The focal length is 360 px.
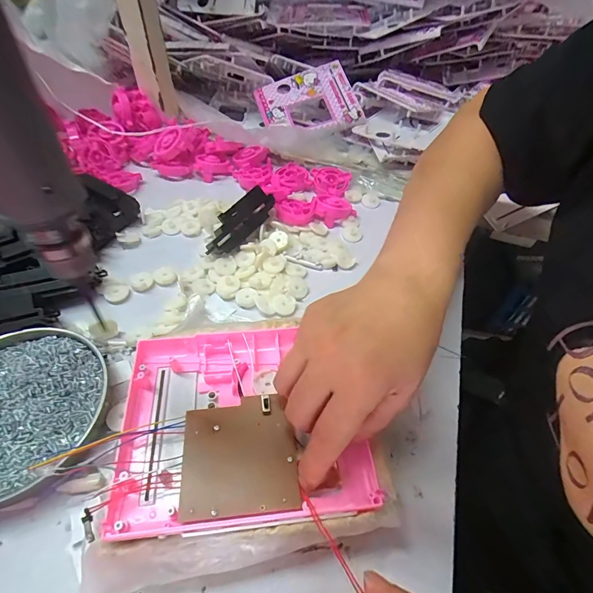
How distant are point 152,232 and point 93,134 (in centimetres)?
18.3

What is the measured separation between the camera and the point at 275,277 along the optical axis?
0.384m

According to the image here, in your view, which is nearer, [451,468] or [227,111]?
[451,468]

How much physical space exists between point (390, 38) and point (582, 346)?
1.853 feet

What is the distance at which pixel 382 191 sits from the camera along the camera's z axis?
50.1 centimetres

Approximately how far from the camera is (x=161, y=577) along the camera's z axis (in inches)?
8.15

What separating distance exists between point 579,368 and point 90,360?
338 mm

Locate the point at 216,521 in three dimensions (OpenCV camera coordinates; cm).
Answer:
(-4.7, 13.1, 21.2)

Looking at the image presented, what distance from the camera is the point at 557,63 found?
0.878ft

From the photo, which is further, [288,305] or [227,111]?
[227,111]

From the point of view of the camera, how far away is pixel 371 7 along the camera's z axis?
0.627m

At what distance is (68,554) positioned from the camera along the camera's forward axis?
0.231 metres

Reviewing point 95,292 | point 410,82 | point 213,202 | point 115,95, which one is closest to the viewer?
point 95,292

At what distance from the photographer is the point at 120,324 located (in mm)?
342

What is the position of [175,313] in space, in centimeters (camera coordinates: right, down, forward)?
(-11.6, 1.6, 34.8)

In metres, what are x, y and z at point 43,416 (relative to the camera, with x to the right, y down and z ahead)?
(-0.195, 0.093, 0.280)

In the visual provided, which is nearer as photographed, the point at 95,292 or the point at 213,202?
the point at 95,292

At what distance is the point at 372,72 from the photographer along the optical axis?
2.216 feet

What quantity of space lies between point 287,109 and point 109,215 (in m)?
0.296

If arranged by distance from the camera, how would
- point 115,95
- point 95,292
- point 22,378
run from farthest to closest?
point 115,95, point 95,292, point 22,378

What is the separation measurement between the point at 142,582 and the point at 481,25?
0.800m

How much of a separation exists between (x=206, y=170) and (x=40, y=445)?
0.373m

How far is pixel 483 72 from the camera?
61.3 centimetres
